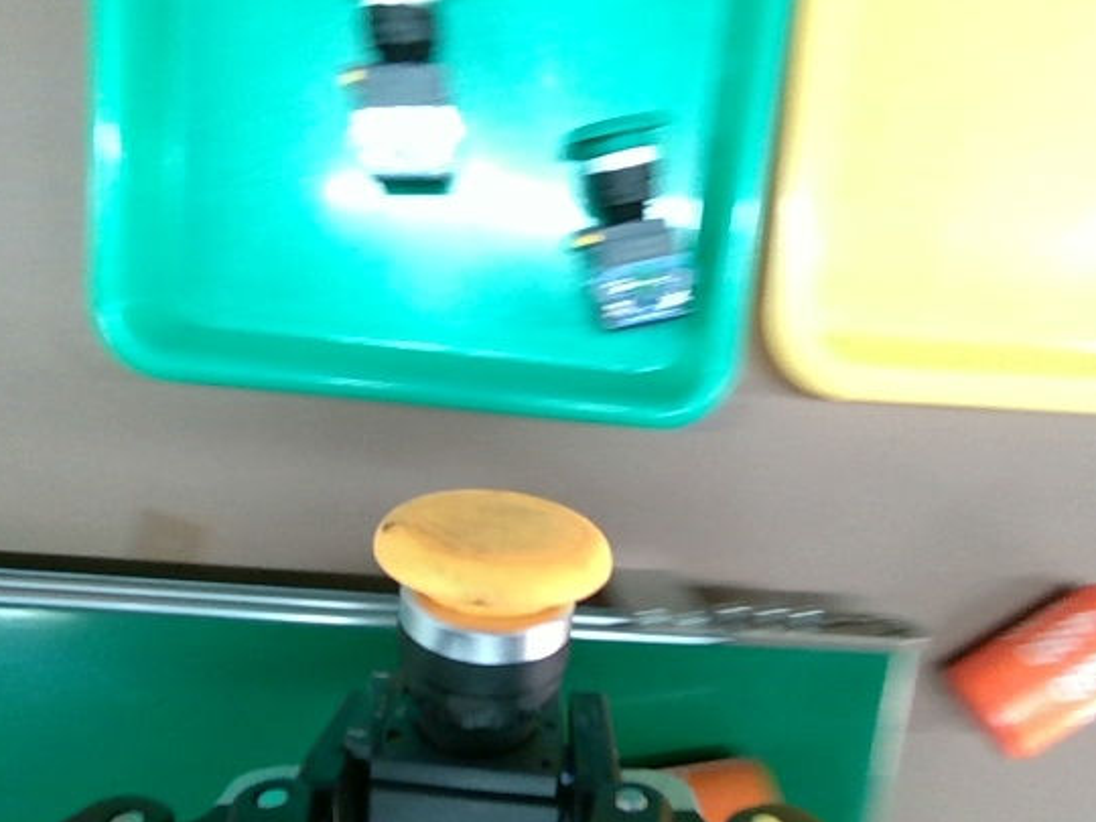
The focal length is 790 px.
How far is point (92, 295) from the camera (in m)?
0.297
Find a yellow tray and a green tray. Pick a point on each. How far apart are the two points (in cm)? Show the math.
Yellow tray: pixel (975, 246), depth ≈ 33.5 cm
Green tray: pixel (256, 266), depth ≈ 31.9 cm
Offset across the image ≈ 30.3 cm
Depth offset = 33.5 - 31.9 = 1.6 cm
Distance = √(offset across the image² + depth offset²) = √(30.3² + 1.6²) = 30.3 cm
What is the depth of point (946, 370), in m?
0.325
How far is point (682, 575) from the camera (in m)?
0.356
